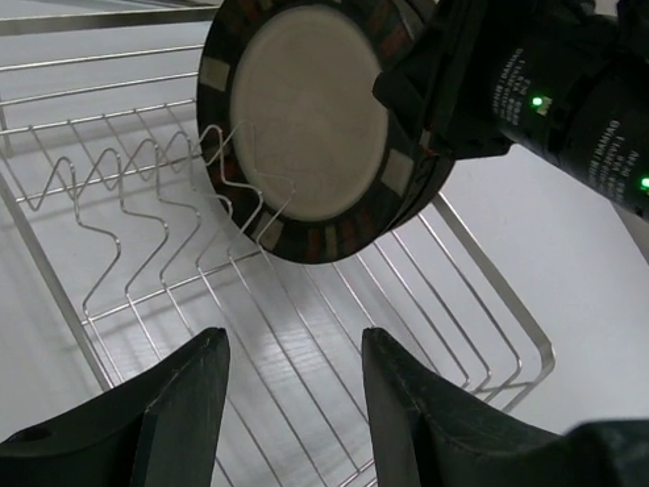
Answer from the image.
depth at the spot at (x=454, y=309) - 0.54 metres
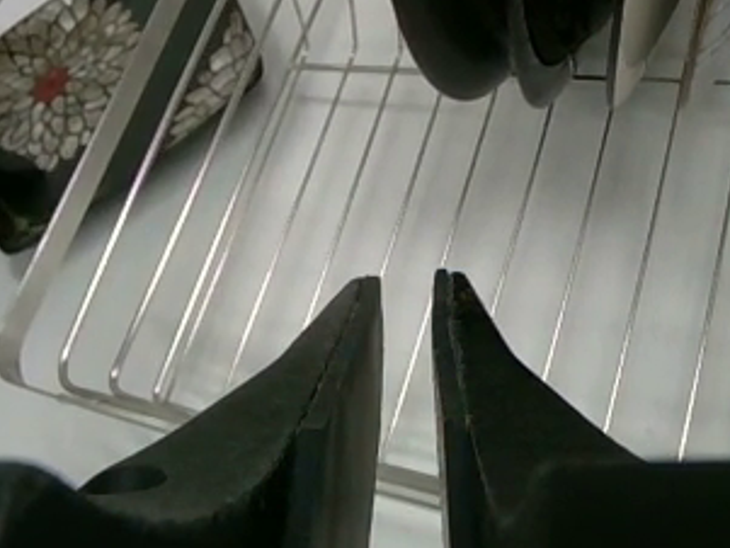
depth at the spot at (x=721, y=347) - 0.37 metres
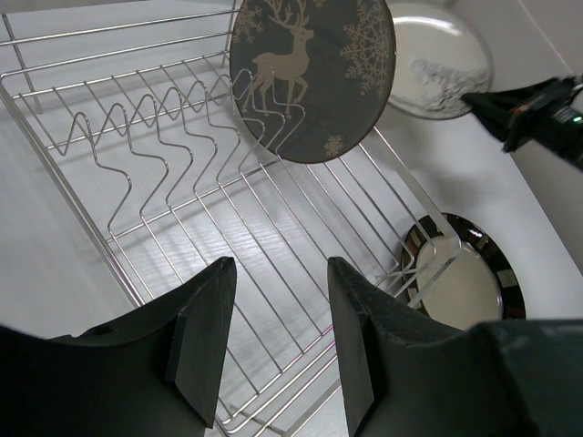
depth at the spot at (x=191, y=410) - 0.09 metres
